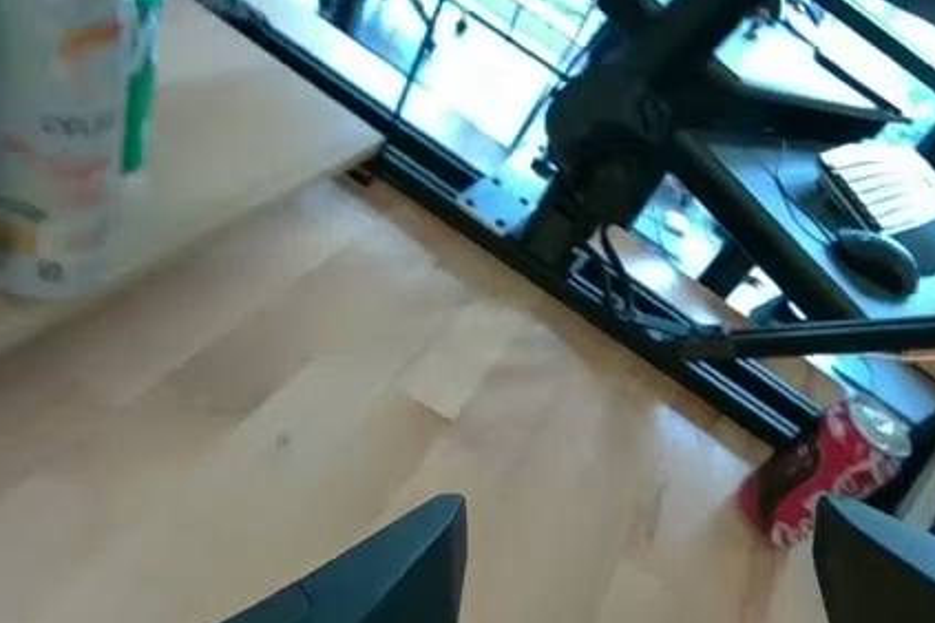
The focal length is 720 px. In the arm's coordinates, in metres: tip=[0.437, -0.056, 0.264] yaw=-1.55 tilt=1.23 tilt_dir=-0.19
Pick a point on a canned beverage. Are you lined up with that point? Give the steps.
Canned beverage: pixel (43, 49)
Where the gripper would land if lowered vertically: below the image
Offset right in the image: about -0.173 m
Offset up in the image: about 0.196 m
Image right, in the arm's axes = (cos(yaw), sin(yaw)) = (cos(-1.55), sin(-1.55)) = (0.021, -1.000)
Image up, in the arm's axes = (-sin(yaw), cos(yaw)) = (1.000, 0.021)
Move = offset right * image right + offset up * image up = -0.173 * (0.021, -1.000) + 0.196 * (1.000, 0.021) = (0.192, 0.177) m
Target = tip + move = (0.437, -0.056) + (0.192, 0.177) = (0.629, 0.121) m
Distance to move = sqrt(0.192^2 + 0.177^2) = 0.261 m
Lined up (within 0.02 m)? 0.261 >= 0.02, so no
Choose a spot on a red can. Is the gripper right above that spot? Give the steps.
Red can: pixel (843, 458)
Where the gripper would land if lowered vertically: below the image
Offset right in the image: about 0.289 m
Offset up in the image: about 0.262 m
Image right, in the arm's axes = (cos(yaw), sin(yaw)) = (cos(-1.55), sin(-1.55)) = (0.021, -1.000)
Image up, in the arm's axes = (-sin(yaw), cos(yaw)) = (1.000, 0.021)
Move = offset right * image right + offset up * image up = 0.289 * (0.021, -1.000) + 0.262 * (1.000, 0.021) = (0.268, -0.283) m
Target = tip + move = (0.437, -0.056) + (0.268, -0.283) = (0.705, -0.339) m
Distance to move = sqrt(0.268^2 + (-0.283)^2) = 0.390 m
Lined up (within 0.02 m)? 0.390 >= 0.02, so no
